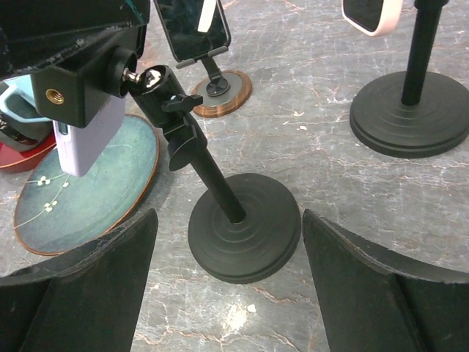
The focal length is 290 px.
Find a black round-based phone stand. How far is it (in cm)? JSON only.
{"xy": [248, 251], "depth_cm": 25.8}
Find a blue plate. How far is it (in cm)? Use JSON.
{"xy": [64, 210], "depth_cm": 36.7}
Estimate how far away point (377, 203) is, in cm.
25.8
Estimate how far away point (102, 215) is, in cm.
33.9
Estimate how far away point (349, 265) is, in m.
0.091
